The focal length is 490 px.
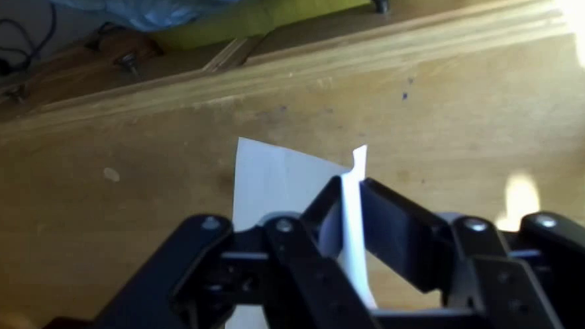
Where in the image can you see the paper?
(277, 168)

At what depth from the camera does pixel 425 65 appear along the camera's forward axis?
0.983 ft

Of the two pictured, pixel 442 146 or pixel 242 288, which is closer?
pixel 242 288

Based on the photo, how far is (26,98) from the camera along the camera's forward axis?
1.934 ft

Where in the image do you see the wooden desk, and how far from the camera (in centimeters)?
(105,200), 49.2 centimeters

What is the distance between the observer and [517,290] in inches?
3.64

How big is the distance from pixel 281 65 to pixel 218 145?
9.6cm

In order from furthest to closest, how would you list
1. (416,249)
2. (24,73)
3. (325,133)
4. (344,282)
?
(24,73) > (325,133) > (416,249) > (344,282)

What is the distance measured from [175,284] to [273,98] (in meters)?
0.258

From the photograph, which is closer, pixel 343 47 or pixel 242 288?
pixel 242 288

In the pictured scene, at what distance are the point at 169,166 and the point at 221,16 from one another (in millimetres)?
231

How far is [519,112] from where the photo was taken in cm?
30.1

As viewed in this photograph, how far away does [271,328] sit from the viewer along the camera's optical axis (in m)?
0.125

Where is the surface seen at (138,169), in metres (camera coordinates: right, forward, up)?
(-0.143, 0.444, -0.004)

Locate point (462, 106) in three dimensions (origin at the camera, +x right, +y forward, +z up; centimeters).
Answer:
(10.6, 30.9, 3.7)

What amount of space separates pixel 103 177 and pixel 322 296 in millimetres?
423

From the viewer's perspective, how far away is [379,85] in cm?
31.7

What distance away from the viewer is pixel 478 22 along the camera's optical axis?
28.2 cm

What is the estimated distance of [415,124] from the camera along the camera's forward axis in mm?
328
